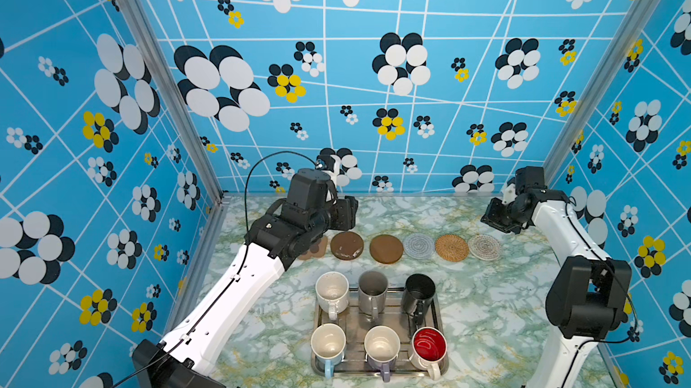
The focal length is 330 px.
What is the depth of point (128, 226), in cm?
79.1
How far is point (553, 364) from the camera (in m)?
0.595
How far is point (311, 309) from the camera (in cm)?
94.1
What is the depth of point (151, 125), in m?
0.891
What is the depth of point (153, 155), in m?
0.899
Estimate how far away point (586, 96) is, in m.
0.946
